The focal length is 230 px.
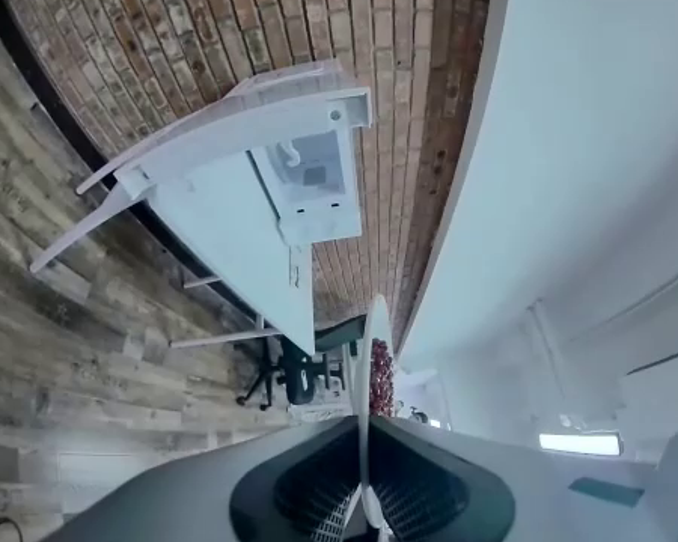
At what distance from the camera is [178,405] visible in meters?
0.876

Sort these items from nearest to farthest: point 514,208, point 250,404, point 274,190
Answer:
point 274,190, point 514,208, point 250,404

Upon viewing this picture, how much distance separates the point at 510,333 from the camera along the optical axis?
2.391 metres

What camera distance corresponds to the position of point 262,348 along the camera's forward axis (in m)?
1.750

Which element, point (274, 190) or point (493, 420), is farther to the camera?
point (493, 420)

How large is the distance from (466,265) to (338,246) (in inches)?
30.27

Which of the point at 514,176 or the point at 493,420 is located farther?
the point at 493,420

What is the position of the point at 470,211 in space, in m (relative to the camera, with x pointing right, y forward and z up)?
(0.568, 0.904, 0.276)

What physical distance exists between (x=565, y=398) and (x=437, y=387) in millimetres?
1867

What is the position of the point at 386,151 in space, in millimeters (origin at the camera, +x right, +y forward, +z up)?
(172, 826, 462)

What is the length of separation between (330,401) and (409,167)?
2.314 m

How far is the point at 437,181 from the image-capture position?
3.051 ft

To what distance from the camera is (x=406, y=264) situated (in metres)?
1.437

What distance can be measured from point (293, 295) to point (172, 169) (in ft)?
1.903

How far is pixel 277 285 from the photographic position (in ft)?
2.048

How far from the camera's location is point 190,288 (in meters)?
1.189

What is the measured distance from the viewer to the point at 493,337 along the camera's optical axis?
8.590 ft

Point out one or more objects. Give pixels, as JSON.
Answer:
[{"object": "food", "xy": [378, 378]}, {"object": "plate", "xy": [372, 331]}]
